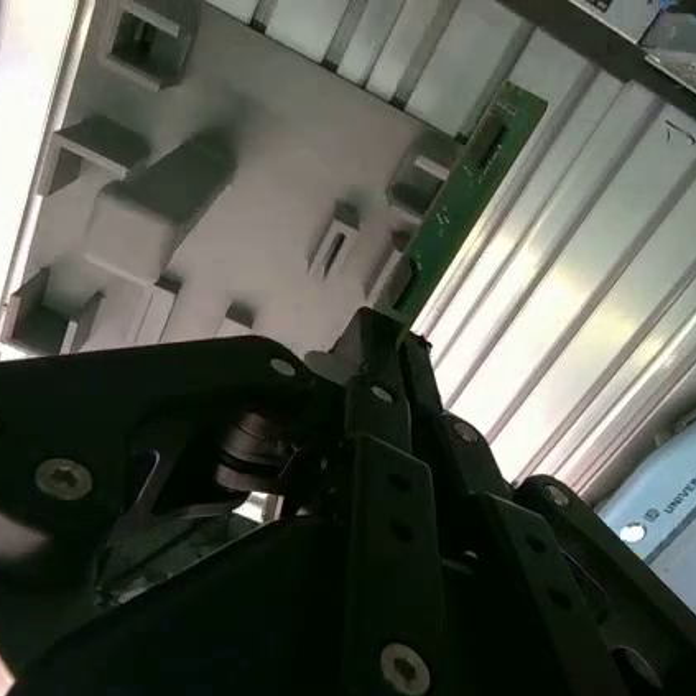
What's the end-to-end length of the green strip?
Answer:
Roughly 0.061 m.
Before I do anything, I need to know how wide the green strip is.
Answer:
It measures about 0.012 m.
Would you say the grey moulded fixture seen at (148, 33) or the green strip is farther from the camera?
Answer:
Probably the grey moulded fixture.
